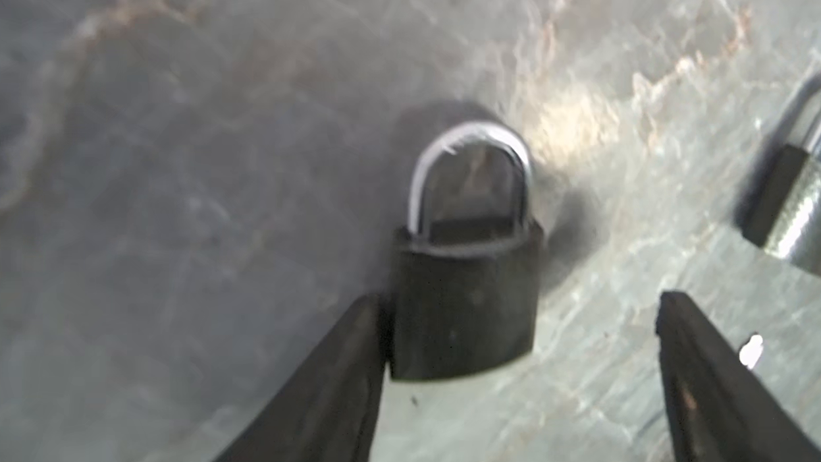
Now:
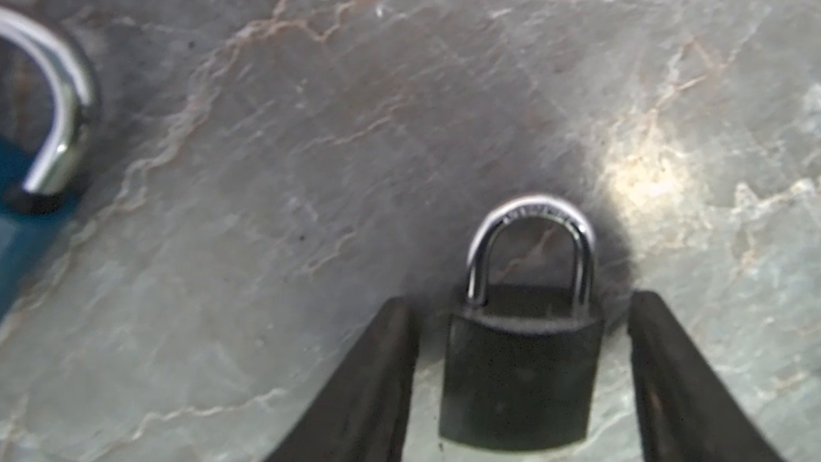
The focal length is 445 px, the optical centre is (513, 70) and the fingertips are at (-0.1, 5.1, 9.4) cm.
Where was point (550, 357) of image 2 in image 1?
[498, 275]
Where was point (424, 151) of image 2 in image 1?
[332, 113]
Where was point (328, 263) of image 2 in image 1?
[251, 258]
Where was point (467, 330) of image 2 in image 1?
[414, 264]
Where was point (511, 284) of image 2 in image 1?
[451, 220]
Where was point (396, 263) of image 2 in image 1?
[328, 236]
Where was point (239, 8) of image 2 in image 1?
out of view
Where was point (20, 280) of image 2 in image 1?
out of view
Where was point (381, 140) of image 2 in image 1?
[282, 113]
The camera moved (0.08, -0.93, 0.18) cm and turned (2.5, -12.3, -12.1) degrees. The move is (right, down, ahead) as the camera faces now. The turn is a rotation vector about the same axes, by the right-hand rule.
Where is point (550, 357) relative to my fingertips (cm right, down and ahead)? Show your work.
Match in image 1: (498, 275)
Lens distortion: small
With the camera's turn undone = (498, 275) rotated by (-2.5, 12.3, 12.1) degrees = (548, 302)
Shift in y = 302 - 357 = -55 px
Pixels from centre = 302 - 70 = 232 px
Depth = (focal length * move down - pixels from centre * move ahead) / shift = (445 * (-0.93) - 232 * 0.18) / (-55) = (-413.85 - 41.76) / (-55) = -455.61 / (-55) = 8.3 cm
Right of the camera: about 0.7 cm
Down from the camera: about 5.0 cm
Offset = (right, down, depth) - fingertips = (0.7, 5.0, 8.3) - (-0.1, 5.1, 9.4) = (0.8, -0.1, -1.1) cm
Is that point where the fingertips would close? yes
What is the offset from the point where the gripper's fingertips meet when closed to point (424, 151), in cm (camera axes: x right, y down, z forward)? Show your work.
Match in image 1: (332, 113)
Lens distortion: small
With the camera's turn undone = (332, 113) rotated by (-2.5, 12.3, 12.1) degrees = (428, 102)
Shift in y = 102 - 151 = -49 px
Pixels from centre = 102 - 70 = 32 px
Depth = (focal length * move down - pixels from centre * move ahead) / shift = (445 * (-0.93) - 32 * 0.18) / (-49) = (-413.85 - 5.76) / (-49) = -419.61 / (-49) = 8.6 cm
Right of the camera = (x - centre x) * depth / focal length = (424 - 513) * 8.6 / 445 = -1.7 cm
Down from the camera = (y - centre y) * depth / focal length = (151 - 70) * 8.6 / 445 = 1.6 cm
Offset = (right, down, depth) - fingertips = (-1.7, 1.6, 8.6) - (-0.1, 5.1, 9.4) = (-1.6, -3.5, -0.8) cm
Is that point where the fingertips would close? no
